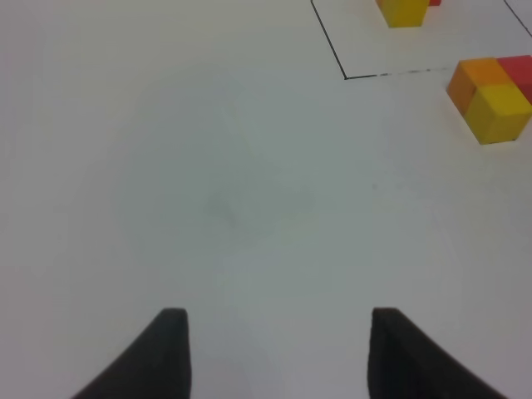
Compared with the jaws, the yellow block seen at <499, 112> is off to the right.
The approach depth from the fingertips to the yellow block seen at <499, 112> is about 363mm.
